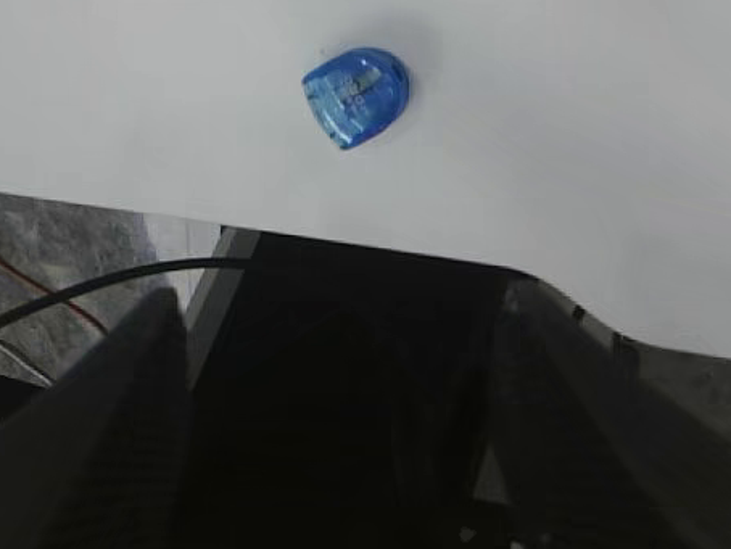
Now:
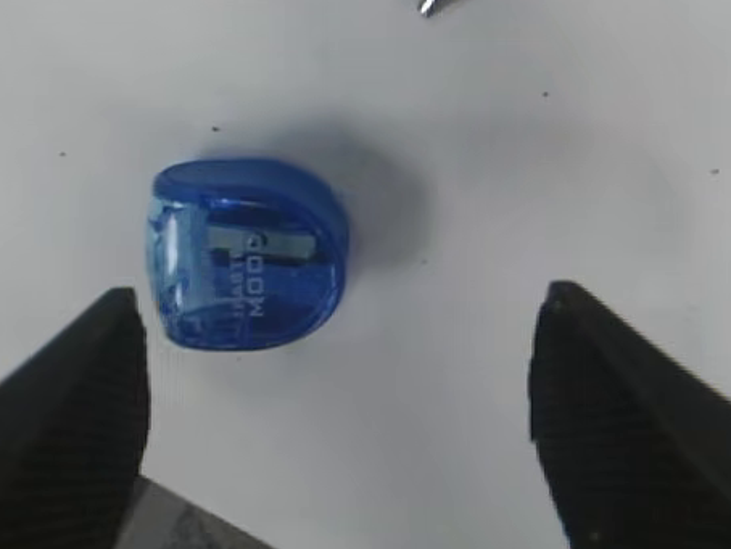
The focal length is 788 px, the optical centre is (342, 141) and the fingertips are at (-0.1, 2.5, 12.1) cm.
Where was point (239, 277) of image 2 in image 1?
[356, 109]
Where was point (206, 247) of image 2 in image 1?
[337, 103]
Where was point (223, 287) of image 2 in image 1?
[352, 116]
